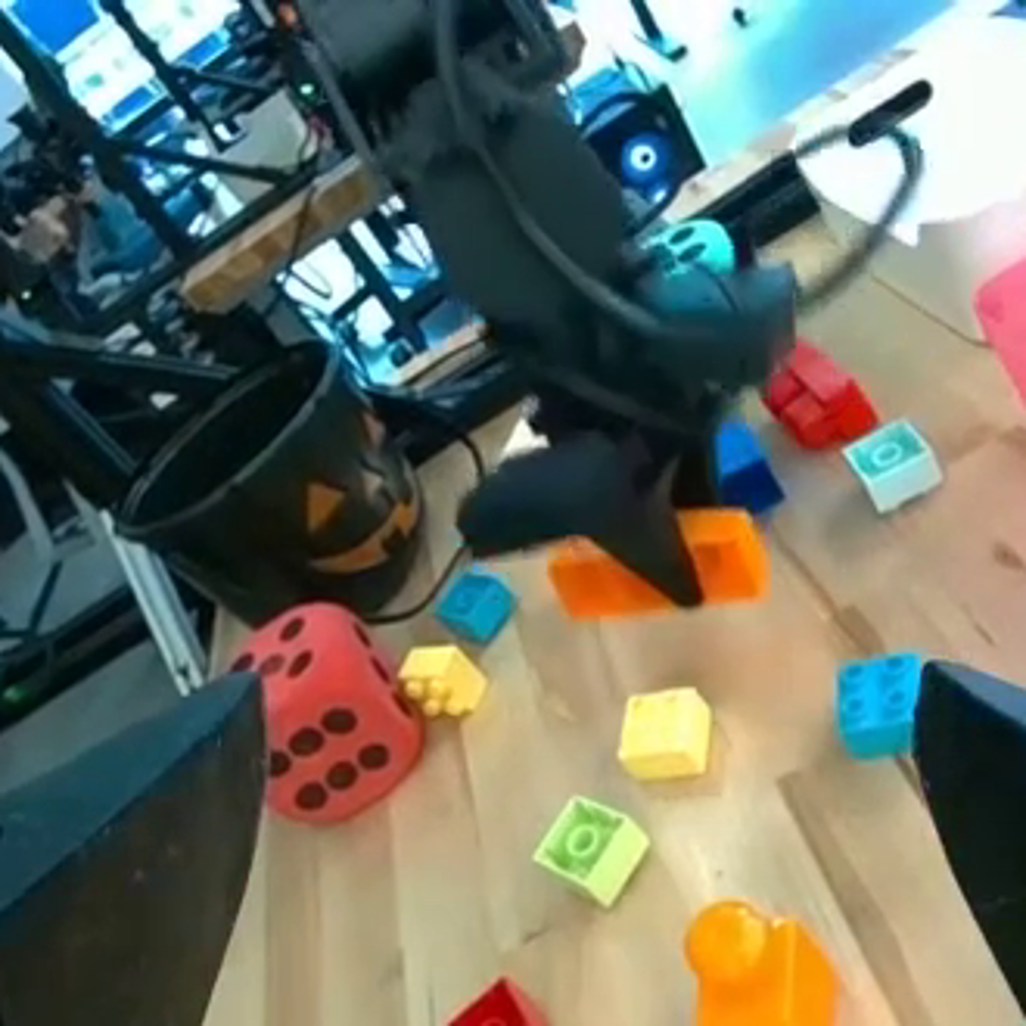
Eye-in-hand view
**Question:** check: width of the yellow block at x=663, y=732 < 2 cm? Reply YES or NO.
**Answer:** NO

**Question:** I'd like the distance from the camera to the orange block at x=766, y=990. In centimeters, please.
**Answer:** 30.3 cm

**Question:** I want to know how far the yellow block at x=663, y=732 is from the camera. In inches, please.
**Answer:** 16.7 in

